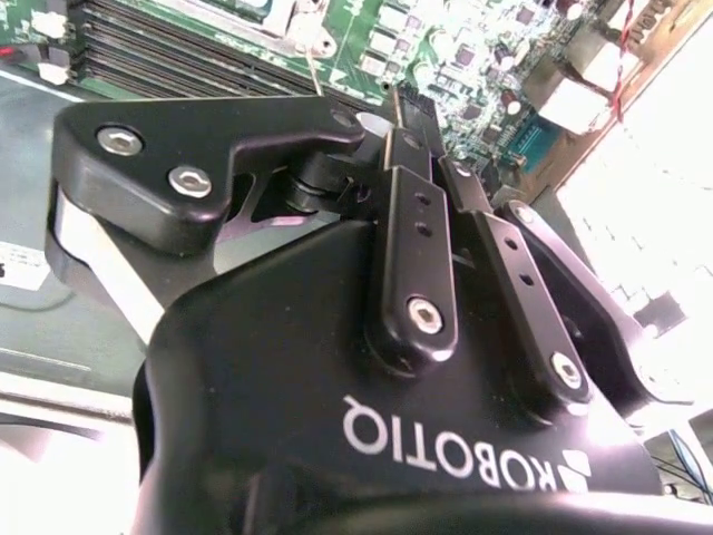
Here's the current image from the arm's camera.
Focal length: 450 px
Q1. Is the spot at pixel (37, 436) nearer the camera than the spot at pixel (626, 427) is? Yes or no?
A1. No

Q2. Need the camera-distance difference: the spot at pixel (118, 336) minus the spot at pixel (160, 315). Tell me briefly.
A2. Roughly 7.4 centimetres farther from the camera.

Q3. Report the depth value at the spot at pixel (397, 225). Tell me briefly.
A3. Estimated at 7.9 centimetres.

Q4. Where along the depth axis is the spot at pixel (477, 223), counting from the camera? Tell me briefly.
A4. Depth: 9.5 centimetres.

Q5. In this picture, how far from the camera is the spot at pixel (345, 273)? Answer in a sentence.
A5. I'd estimate 7.3 centimetres.

Q6. How far does the spot at pixel (477, 223) sit from the spot at pixel (118, 336)? Answer in a sentence.
A6. I get 11.5 centimetres.

Q7. What distance separates the spot at pixel (397, 225) from the spot at pixel (345, 273)? Answer in a sentence.
A7. The distance is about 1.4 centimetres.

Q8. How far does the spot at pixel (160, 315) sit from the spot at pixel (626, 427)? Tell me briefly.
A8. Best guess: 7.8 centimetres.

